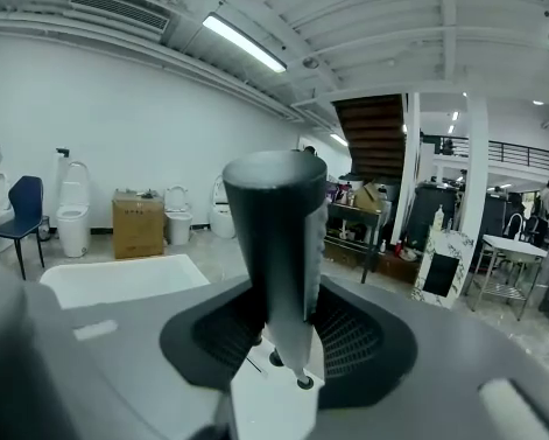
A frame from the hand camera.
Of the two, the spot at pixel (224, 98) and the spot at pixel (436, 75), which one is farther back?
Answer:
spot at pixel (224, 98)
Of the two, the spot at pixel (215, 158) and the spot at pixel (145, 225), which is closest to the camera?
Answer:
spot at pixel (145, 225)
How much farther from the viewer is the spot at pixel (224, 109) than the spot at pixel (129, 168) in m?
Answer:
0.68
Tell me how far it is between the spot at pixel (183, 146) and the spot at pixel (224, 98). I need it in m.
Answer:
1.17
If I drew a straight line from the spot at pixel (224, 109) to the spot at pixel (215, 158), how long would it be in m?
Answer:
0.93
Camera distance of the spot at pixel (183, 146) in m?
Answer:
2.54
